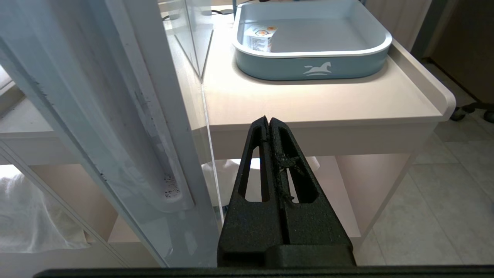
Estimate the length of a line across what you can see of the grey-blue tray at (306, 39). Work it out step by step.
True size ≈ 33.6 cm
Endpoints: (232, 43), (391, 36)
Apparent size = √((391 - 232)² + (43 - 36)²) = 159 px
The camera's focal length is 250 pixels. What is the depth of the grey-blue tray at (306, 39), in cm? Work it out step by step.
Depth = focal length · true size / apparent size = 250 · 33.6 / 159 = 52.8 cm
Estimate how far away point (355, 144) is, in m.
0.477
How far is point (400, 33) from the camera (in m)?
1.010
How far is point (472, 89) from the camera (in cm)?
181.6
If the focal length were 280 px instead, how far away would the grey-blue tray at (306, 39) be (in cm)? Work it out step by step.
Depth = focal length · true size / apparent size = 280 · 33.6 / 159 = 59.2 cm
